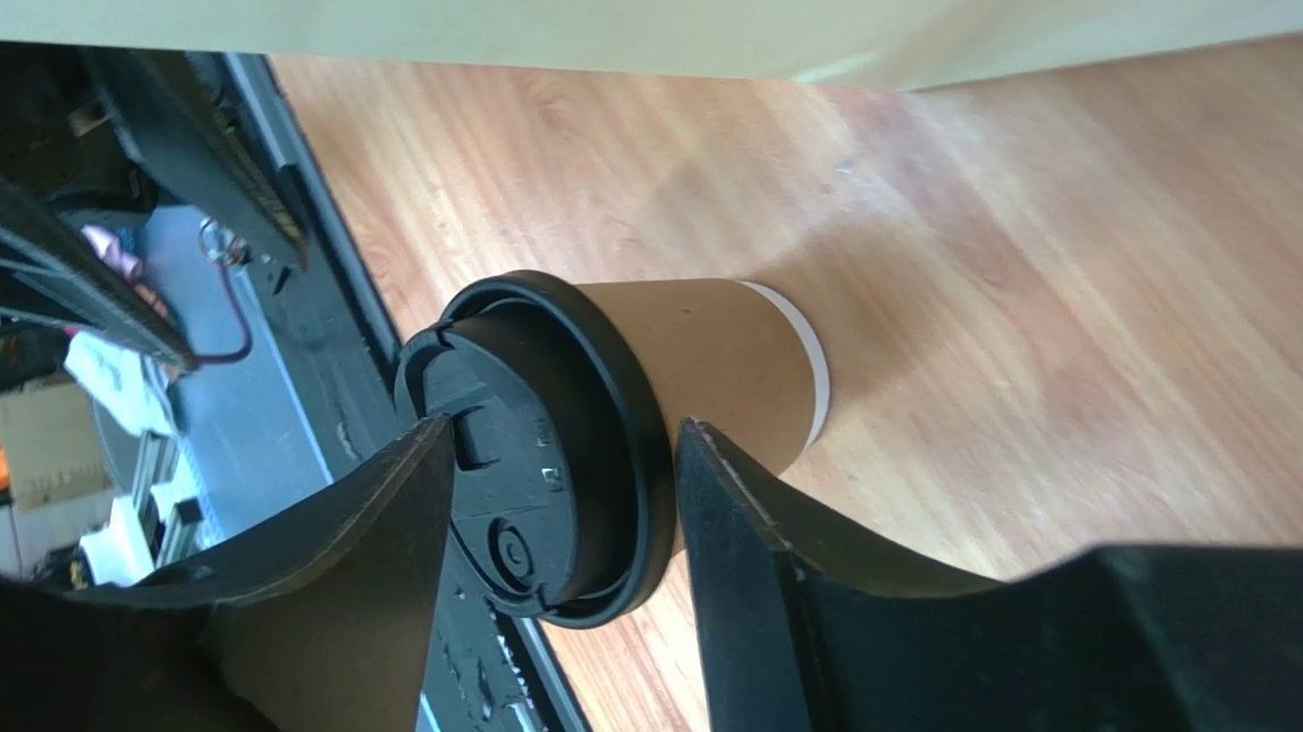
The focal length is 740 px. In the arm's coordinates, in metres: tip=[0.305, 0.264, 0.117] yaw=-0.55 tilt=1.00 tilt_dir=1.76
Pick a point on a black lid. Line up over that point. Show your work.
Black lid: pixel (524, 366)
Where the gripper would land: (575, 434)
Offset right in the picture ≈ -0.012 m
Offset up in the picture ≈ 0.012 m
Picture right, in the arm's axes = (cos(yaw), sin(yaw)) = (cos(-0.55), sin(-0.55)) = (0.853, -0.523)
Picture up, in the arm's axes = (-sin(yaw), cos(yaw)) = (0.523, 0.853)
Move = offset right · picture right + offset up · picture up = -0.012 · (0.853, -0.523) + 0.012 · (0.523, 0.853) = (-0.004, 0.017) m
New position = tip + move = (0.305, 0.264) + (-0.004, 0.017) = (0.301, 0.281) m
Length of the move = √((-0.004)² + 0.017²) = 0.017 m
Lined up to begin with (within 0.02 m)? 0.017 < 0.02, so yes
